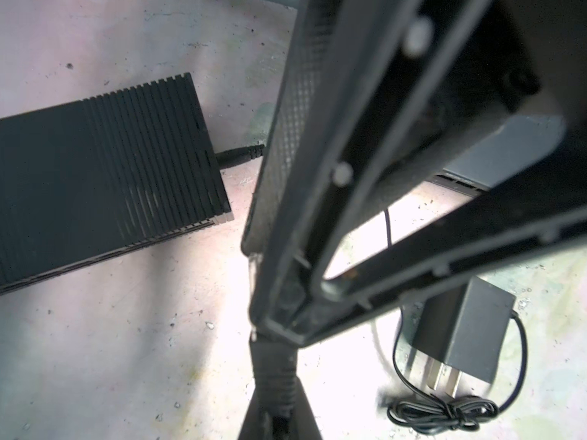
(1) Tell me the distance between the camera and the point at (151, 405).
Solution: The depth of the point at (151, 405) is 12.9 cm.
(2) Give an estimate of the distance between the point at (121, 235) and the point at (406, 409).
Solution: The estimated distance from the point at (406, 409) to the point at (121, 235) is 18.2 cm.
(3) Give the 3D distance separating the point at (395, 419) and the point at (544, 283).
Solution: From the point at (395, 419) to the point at (544, 283) it is 14.1 cm.
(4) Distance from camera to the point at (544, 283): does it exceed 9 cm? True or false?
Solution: true
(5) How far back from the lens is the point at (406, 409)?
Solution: In this image, the depth of the point at (406, 409) is roughly 15.3 cm.
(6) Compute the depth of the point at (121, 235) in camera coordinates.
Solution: From the lens, the point at (121, 235) is about 11.2 cm away.
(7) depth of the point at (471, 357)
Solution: The range from the camera to the point at (471, 357) is 14.6 cm.
